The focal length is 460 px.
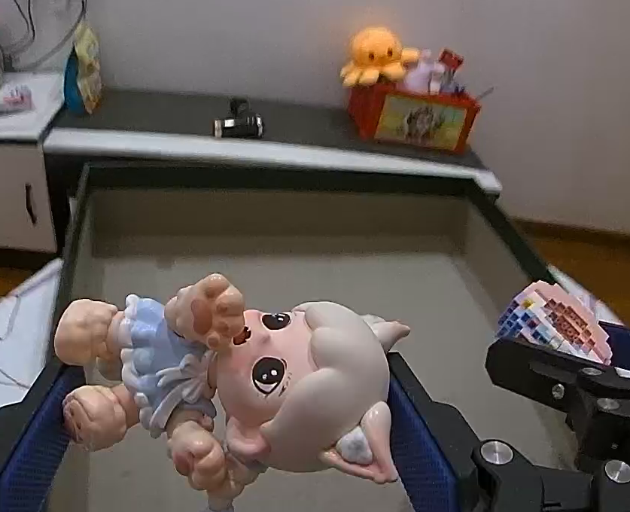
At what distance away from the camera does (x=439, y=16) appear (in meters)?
1.22

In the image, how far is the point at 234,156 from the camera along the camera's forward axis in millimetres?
1005

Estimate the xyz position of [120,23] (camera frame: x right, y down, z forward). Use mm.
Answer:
(-514, -646, 1080)

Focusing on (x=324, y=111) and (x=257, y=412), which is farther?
(x=324, y=111)

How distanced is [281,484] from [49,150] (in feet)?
3.28

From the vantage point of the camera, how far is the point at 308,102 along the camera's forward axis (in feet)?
4.40

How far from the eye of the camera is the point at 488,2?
3.959ft

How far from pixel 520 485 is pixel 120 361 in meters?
0.08

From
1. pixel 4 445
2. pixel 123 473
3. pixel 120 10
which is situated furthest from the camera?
pixel 120 10

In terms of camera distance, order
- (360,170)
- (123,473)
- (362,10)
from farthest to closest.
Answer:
1. (362,10)
2. (360,170)
3. (123,473)

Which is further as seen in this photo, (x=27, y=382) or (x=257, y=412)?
(x=27, y=382)

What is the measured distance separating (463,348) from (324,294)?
0.10m

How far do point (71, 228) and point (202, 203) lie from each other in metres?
0.09

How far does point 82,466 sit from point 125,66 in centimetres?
125.8

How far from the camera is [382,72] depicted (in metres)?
1.12

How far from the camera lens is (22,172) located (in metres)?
0.93

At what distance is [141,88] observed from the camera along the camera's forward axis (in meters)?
1.22

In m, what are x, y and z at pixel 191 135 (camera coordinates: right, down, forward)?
(-0.290, -0.290, 1.054)

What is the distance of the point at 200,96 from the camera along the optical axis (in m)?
1.24

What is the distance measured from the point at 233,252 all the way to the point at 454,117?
1.08m

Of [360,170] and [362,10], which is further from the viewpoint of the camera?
[362,10]

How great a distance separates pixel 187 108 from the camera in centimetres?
116.2

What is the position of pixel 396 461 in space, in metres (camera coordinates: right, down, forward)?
(0.019, 0.044, 0.093)
